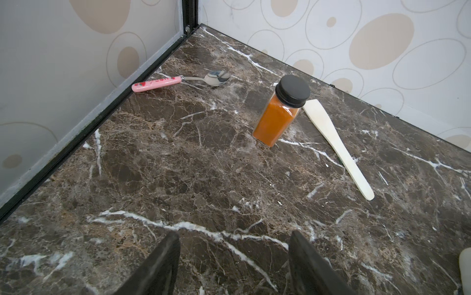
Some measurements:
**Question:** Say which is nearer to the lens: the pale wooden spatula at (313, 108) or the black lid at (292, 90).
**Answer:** black lid

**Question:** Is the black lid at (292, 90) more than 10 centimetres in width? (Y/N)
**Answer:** N

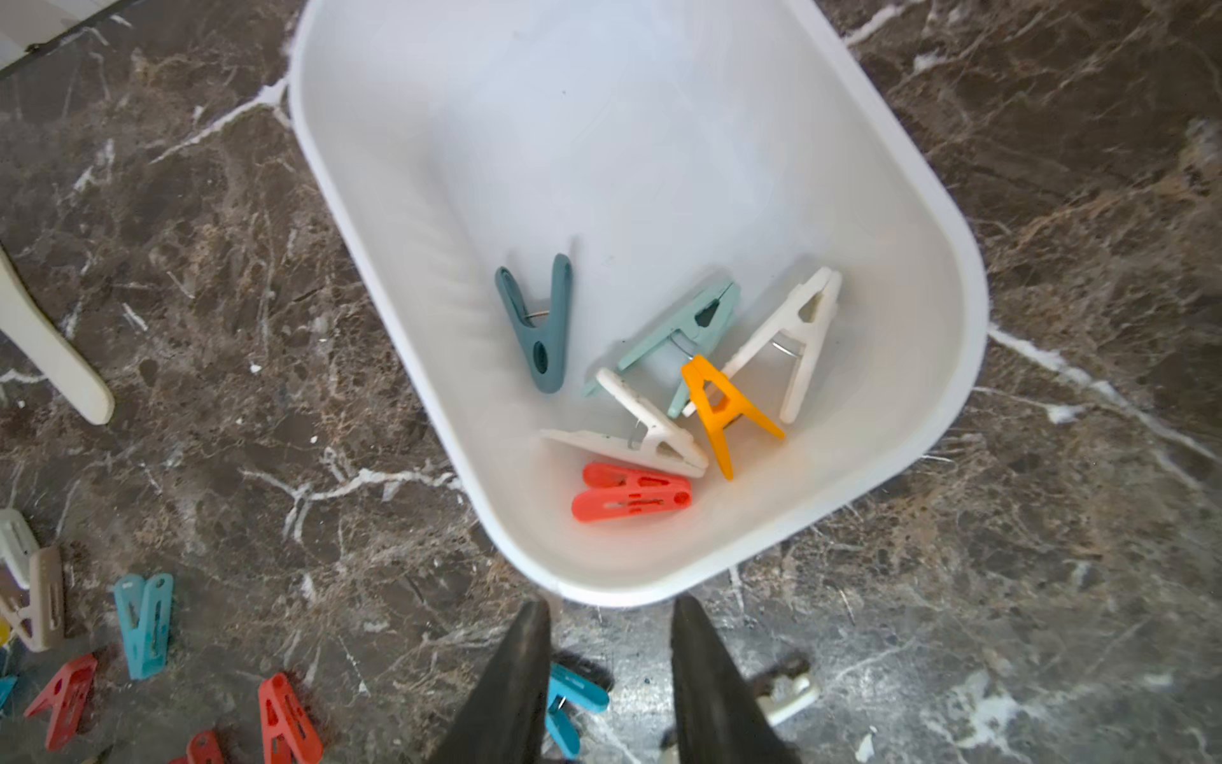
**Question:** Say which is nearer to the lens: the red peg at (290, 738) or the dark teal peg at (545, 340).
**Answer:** dark teal peg

